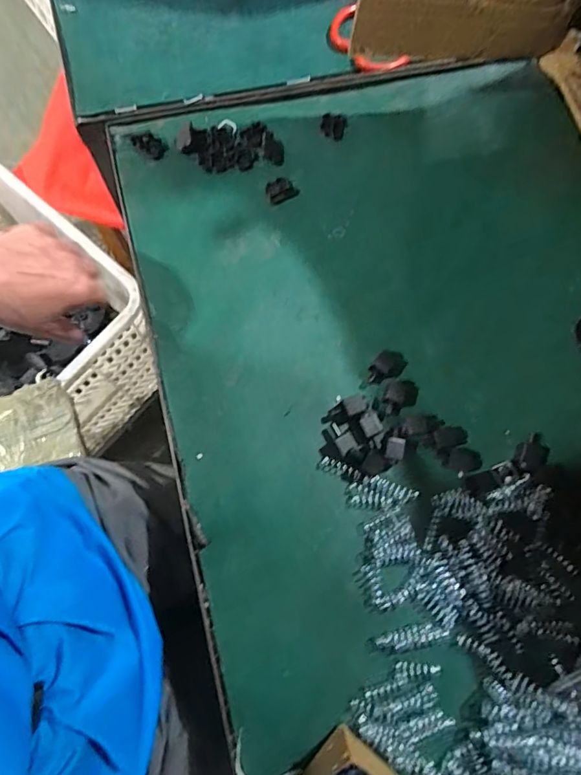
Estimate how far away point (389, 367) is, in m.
0.449
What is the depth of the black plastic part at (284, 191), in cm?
50.7
